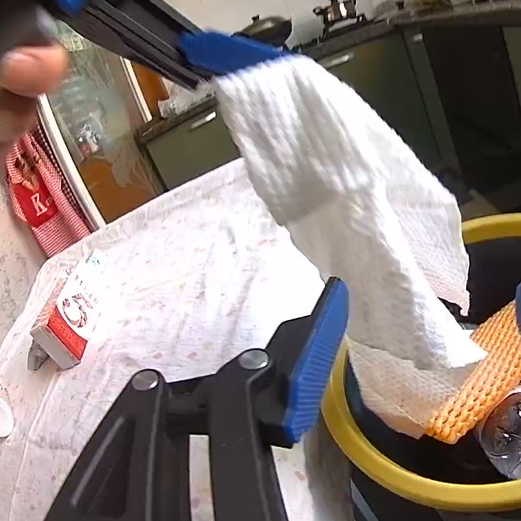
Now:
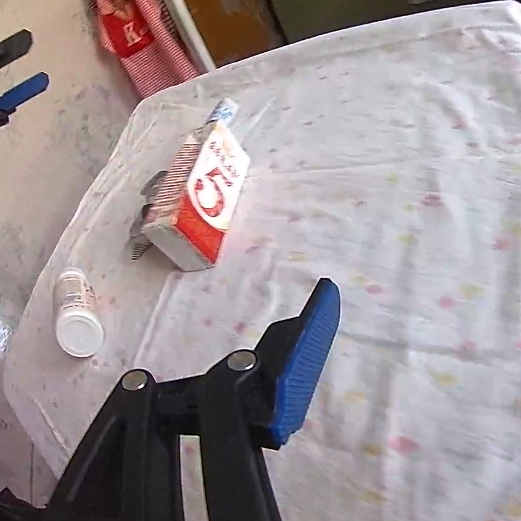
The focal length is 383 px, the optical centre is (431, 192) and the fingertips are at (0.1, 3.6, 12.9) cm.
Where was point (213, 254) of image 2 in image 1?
[79, 355]
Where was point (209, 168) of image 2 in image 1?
[74, 293]
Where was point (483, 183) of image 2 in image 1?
[233, 276]
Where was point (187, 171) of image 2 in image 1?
[59, 294]
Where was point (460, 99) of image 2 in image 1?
[239, 223]
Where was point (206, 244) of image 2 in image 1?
[75, 348]
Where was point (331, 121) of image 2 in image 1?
[160, 257]
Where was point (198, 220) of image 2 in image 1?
[66, 327]
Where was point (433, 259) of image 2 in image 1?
[191, 330]
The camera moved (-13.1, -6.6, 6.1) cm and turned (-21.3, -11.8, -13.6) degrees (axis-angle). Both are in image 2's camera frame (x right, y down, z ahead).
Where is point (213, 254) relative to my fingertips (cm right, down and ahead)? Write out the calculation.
Match in image 1: (79, 355)
Lens distortion: too large to triangulate
Depth by eye ≈ 23.8 cm
Right of the camera ≈ -15.5 cm
Down from the camera ≈ 4.5 cm
Offset = (right, down, depth) - fingertips = (-15.5, 4.5, 23.8) - (0.1, 3.6, 12.9) = (-15.6, 0.9, 10.9) cm
Is that point where the fingertips would close? no
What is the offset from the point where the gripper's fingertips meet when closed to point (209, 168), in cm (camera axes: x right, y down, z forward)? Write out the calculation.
Match in image 1: (74, 293)
Lens distortion: too large to triangulate
Depth by eye ≈ 25.4 cm
Right of the camera ≈ -16.7 cm
Down from the camera ≈ -1.7 cm
Offset = (right, down, depth) - fingertips = (-16.7, -1.7, 25.4) - (0.1, 3.6, 12.9) = (-16.8, -5.3, 12.5) cm
Is that point where the fingertips would close? no
